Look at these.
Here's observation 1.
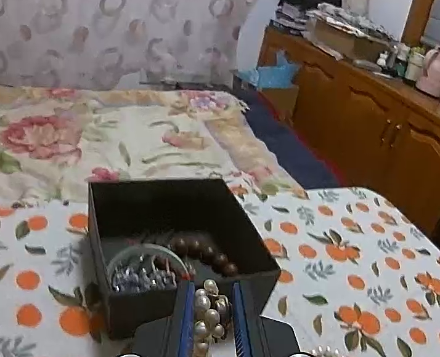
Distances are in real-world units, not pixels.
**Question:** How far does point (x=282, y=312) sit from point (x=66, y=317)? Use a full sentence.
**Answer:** A string stretched from point (x=66, y=317) to point (x=282, y=312) would measure 17.9 cm.

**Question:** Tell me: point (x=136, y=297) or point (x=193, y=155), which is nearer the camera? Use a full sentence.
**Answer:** When point (x=136, y=297) and point (x=193, y=155) are compared by distance to the camera, the closer is point (x=136, y=297).

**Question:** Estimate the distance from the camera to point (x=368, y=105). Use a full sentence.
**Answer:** Measured from the camera, point (x=368, y=105) is 161.3 cm away.

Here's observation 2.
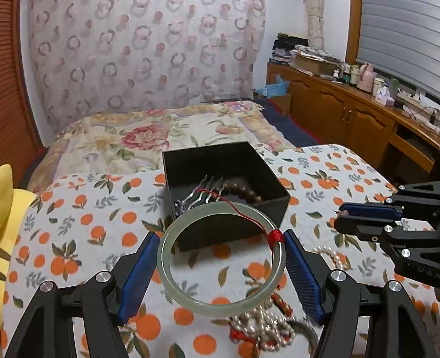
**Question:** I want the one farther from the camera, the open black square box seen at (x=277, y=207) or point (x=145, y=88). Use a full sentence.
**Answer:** When the open black square box seen at (x=277, y=207) and point (x=145, y=88) are compared by camera distance, the farther is point (x=145, y=88).

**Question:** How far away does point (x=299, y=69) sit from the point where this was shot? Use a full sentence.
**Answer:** Along the camera's viewing axis, point (x=299, y=69) is 164.2 cm out.

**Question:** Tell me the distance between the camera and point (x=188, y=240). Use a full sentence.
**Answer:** Measured from the camera, point (x=188, y=240) is 21.7 cm away.

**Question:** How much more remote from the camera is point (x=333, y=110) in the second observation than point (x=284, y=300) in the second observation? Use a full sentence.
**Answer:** The distance from the camera to point (x=333, y=110) in the second observation exceeds that to point (x=284, y=300) in the second observation by 121.1 cm.

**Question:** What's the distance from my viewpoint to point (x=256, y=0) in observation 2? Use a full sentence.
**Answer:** The estimated depth of point (x=256, y=0) in observation 2 from the camera is 153.1 cm.

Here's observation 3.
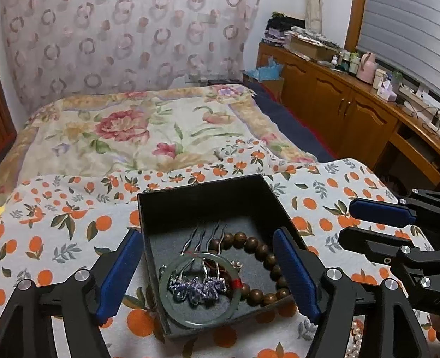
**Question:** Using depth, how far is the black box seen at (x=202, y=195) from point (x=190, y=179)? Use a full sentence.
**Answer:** The 3D distance between the black box seen at (x=202, y=195) and point (x=190, y=179) comes to 43.5 cm.

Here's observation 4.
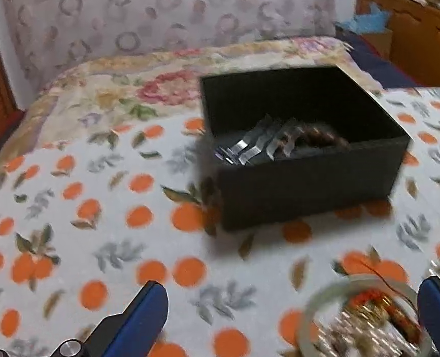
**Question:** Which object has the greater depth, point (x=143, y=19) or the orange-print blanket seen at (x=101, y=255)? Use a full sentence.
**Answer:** Of point (x=143, y=19) and the orange-print blanket seen at (x=101, y=255), the more distant from the viewpoint is point (x=143, y=19).

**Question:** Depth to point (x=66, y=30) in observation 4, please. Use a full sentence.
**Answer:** The distance from the camera to point (x=66, y=30) in observation 4 is 166.3 cm.

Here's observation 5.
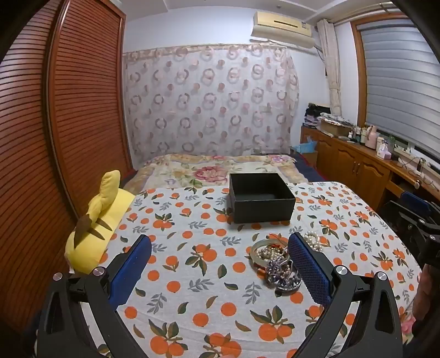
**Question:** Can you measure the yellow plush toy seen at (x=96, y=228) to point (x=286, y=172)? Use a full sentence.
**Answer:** distance from the yellow plush toy seen at (x=96, y=228) to point (x=286, y=172) is roughly 124.7 cm

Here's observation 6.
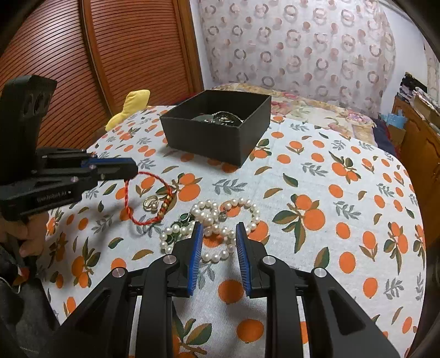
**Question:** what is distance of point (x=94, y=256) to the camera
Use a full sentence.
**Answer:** The camera sees point (x=94, y=256) at a depth of 14.5 cm.

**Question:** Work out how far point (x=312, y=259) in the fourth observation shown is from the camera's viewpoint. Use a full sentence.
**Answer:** The z-distance from the camera to point (x=312, y=259) in the fourth observation shown is 18.1 cm.

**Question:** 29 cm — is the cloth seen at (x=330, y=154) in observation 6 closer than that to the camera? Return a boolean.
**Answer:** True

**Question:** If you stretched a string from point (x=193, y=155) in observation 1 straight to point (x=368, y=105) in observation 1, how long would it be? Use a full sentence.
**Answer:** Between point (x=193, y=155) in observation 1 and point (x=368, y=105) in observation 1, the distance is 94.1 cm.

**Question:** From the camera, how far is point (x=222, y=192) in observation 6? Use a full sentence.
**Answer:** The camera's distance to point (x=222, y=192) in observation 6 comes out to 18.9 cm.

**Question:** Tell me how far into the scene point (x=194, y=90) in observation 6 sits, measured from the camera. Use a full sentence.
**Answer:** The camera sees point (x=194, y=90) in observation 6 at a depth of 124.2 cm.

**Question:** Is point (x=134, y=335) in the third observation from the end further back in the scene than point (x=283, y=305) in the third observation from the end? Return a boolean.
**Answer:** False

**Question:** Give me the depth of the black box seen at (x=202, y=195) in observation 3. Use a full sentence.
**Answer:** The estimated depth of the black box seen at (x=202, y=195) in observation 3 from the camera is 21.5 cm.

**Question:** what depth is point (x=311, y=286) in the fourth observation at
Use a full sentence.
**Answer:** Point (x=311, y=286) in the fourth observation is at a depth of 16.8 cm.

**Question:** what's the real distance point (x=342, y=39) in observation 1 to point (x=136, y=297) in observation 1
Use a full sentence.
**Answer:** The Euclidean distance from point (x=342, y=39) in observation 1 to point (x=136, y=297) in observation 1 measures 182.2 cm.

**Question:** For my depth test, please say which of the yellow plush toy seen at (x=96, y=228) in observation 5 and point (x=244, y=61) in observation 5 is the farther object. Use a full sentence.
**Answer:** Checking the yellow plush toy seen at (x=96, y=228) in observation 5 against point (x=244, y=61) in observation 5, the farther from the camera turns out to be point (x=244, y=61) in observation 5.

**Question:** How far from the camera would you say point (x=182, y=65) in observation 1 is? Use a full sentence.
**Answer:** The distance between the lens and point (x=182, y=65) in observation 1 is 216.2 cm.

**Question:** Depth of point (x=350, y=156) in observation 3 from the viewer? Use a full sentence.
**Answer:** The distance from the camera to point (x=350, y=156) in observation 3 is 130.2 cm.

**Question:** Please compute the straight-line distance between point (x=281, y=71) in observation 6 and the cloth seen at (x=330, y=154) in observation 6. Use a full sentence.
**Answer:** Measured in 3D, the distance from point (x=281, y=71) in observation 6 to the cloth seen at (x=330, y=154) in observation 6 is 187.9 cm.

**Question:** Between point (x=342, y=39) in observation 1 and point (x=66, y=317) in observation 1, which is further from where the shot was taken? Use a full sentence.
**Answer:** Depth comparison of point (x=66, y=317) in observation 1 and point (x=342, y=39) in observation 1: the farther is point (x=342, y=39) in observation 1.

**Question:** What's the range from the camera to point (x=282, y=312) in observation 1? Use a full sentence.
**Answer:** Relative to the camera, point (x=282, y=312) in observation 1 sits at a depth of 31.2 cm.

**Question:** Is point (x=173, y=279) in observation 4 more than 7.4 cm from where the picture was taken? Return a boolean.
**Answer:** True

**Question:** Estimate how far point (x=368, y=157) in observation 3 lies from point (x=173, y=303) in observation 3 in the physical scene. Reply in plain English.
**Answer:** Straight-line distance, point (x=173, y=303) in observation 3 to point (x=368, y=157) in observation 3: 142.7 cm.

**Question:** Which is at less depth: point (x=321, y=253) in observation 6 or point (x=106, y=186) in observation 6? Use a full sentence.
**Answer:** Point (x=321, y=253) in observation 6 and point (x=106, y=186) in observation 6 differ in depth, and the closer of them is point (x=321, y=253) in observation 6.

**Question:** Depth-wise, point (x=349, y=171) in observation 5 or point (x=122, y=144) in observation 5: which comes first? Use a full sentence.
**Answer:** In the depth comparison of point (x=349, y=171) in observation 5 and point (x=122, y=144) in observation 5, the closer one is point (x=122, y=144) in observation 5.

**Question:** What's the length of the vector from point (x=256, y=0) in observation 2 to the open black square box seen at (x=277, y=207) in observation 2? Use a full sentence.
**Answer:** In the real scene, point (x=256, y=0) in observation 2 and the open black square box seen at (x=277, y=207) in observation 2 are separated by 224.0 cm, point to point.

